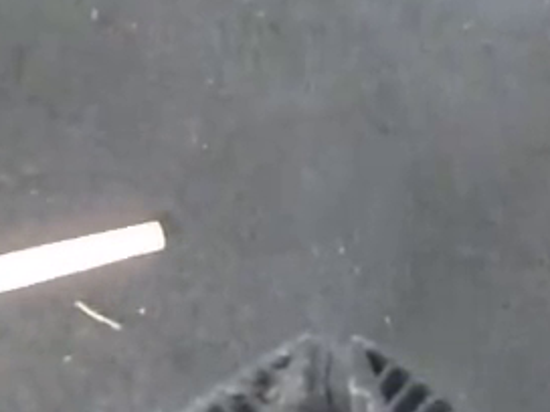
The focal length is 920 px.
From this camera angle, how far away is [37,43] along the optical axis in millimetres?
163

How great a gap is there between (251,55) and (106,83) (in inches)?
0.98

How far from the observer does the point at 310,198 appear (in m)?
0.153

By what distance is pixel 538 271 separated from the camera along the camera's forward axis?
0.481ft

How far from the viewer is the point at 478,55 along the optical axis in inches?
5.94

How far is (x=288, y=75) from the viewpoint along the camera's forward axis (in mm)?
156

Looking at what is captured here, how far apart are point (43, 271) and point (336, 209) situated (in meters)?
0.050

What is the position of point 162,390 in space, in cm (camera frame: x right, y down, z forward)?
(-1.8, 3.1, 15.5)

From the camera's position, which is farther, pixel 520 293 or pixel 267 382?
pixel 520 293

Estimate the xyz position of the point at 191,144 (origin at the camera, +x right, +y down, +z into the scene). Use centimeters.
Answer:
(-1.4, -1.0, 15.7)

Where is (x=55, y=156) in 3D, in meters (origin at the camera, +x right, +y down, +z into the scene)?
(-0.036, -0.008, 0.161)

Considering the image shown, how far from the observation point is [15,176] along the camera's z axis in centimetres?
16.1

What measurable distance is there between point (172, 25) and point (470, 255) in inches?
2.48

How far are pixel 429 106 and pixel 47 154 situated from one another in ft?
0.212

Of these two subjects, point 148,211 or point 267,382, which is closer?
point 267,382

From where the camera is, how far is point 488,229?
148 mm

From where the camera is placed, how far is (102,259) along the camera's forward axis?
0.519 feet

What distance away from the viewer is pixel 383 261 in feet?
0.495

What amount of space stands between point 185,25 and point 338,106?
0.096ft

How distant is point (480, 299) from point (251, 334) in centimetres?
3.8

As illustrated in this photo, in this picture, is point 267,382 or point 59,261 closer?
point 267,382
